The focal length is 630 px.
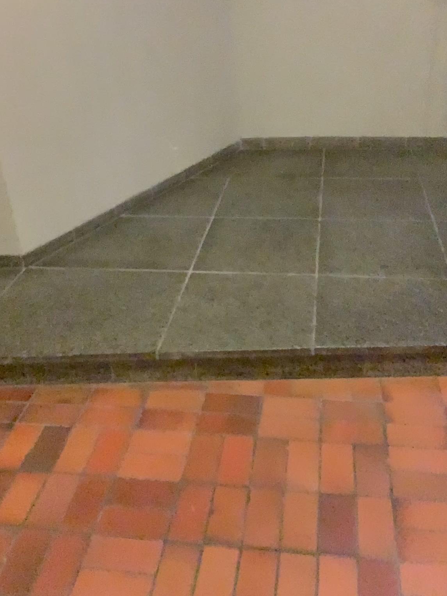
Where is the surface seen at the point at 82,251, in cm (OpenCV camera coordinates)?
(-65, -21, 292)

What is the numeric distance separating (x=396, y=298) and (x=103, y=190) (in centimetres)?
155

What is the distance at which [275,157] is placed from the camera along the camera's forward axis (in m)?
3.89

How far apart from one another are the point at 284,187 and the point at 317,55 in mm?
964

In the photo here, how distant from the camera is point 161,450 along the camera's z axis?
202 cm

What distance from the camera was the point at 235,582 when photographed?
1.60 meters

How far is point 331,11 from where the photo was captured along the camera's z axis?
365 centimetres

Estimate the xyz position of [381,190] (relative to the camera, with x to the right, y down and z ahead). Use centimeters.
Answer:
(86, -58, 336)

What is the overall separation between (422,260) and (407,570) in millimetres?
1401

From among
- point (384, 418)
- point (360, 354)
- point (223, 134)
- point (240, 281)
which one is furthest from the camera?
point (223, 134)

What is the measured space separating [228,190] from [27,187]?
1.18 metres

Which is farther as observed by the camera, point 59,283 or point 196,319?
point 59,283

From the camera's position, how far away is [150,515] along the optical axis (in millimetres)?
1800

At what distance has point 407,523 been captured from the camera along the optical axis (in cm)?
172

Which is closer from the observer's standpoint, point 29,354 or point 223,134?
point 29,354

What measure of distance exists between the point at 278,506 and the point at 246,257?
1243mm

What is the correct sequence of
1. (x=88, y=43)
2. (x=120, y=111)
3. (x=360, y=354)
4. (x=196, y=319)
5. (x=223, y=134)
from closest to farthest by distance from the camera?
(x=360, y=354), (x=196, y=319), (x=88, y=43), (x=120, y=111), (x=223, y=134)

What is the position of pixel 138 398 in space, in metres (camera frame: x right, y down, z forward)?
(-0.30, 0.35, 2.24)

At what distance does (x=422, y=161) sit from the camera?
372 cm

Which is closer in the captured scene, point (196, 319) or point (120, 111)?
point (196, 319)

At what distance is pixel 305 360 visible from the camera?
2227 millimetres

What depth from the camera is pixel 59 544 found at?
5.69ft

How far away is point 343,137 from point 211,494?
285cm
